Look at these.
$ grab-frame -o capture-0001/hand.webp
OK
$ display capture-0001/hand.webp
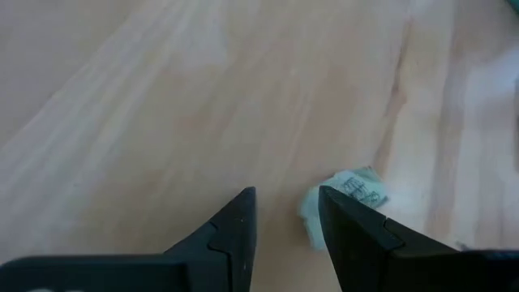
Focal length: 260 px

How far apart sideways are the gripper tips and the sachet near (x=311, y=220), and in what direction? right: 12 millimetres
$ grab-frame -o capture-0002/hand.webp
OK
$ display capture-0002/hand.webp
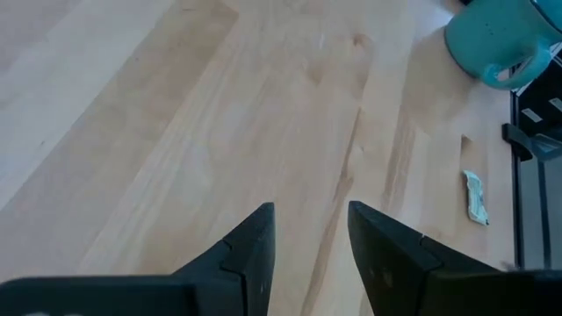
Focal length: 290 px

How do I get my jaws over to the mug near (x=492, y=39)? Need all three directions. right: 238 millimetres; up: 77 millimetres; forward: 269 millimetres
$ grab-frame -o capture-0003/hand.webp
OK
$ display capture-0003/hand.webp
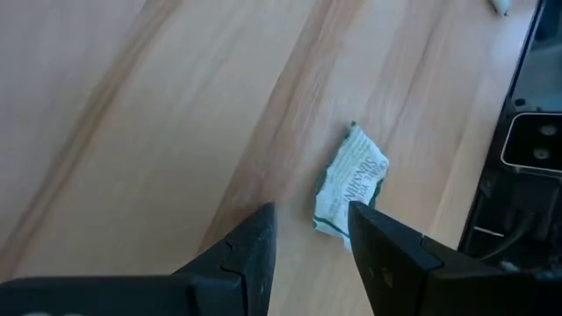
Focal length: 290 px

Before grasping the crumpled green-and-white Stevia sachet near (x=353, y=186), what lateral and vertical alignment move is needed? right: 18 millimetres; up: 6 millimetres
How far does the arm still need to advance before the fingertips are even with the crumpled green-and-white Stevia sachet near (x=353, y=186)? around 9 millimetres
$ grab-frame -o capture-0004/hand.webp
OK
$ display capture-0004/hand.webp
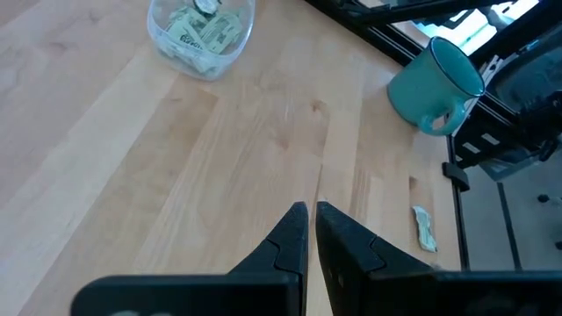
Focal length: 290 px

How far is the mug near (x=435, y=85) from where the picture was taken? around 400 millimetres
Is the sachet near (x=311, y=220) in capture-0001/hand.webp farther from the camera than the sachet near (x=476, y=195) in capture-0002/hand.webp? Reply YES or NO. NO
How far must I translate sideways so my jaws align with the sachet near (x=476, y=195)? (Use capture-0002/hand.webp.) right: 197 millimetres
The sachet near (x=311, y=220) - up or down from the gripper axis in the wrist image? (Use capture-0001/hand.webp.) down
